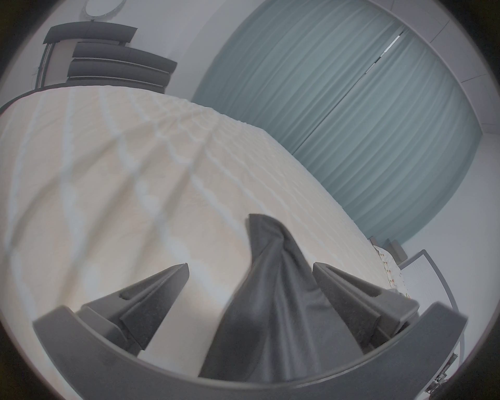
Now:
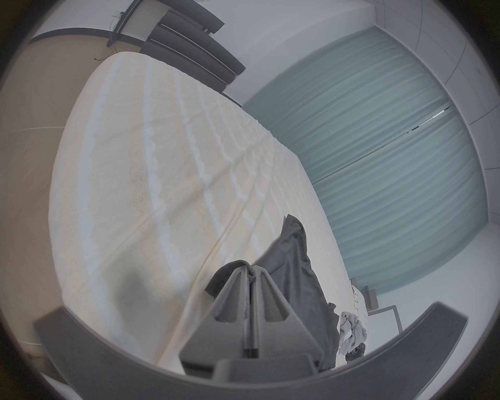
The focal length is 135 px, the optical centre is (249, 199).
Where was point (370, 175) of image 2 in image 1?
[352, 121]
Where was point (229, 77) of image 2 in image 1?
[163, 78]
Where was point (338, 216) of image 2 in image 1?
[334, 177]
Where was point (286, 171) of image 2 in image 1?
[244, 144]
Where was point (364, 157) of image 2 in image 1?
[338, 104]
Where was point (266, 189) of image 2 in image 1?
[172, 188]
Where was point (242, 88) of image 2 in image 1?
[183, 84]
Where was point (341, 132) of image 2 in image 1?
[303, 87]
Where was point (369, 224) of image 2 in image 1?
[369, 174]
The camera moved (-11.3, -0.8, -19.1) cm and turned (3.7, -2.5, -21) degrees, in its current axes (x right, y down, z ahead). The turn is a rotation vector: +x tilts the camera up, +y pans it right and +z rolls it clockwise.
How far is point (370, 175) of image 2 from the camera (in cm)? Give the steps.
Same point in image 1: (352, 121)
Lens distortion: too large to triangulate
Estimated depth ≈ 113.4 cm
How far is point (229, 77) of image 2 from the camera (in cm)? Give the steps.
Same point in image 1: (163, 78)
Lens distortion: too large to triangulate
Estimated depth ≈ 141.6 cm
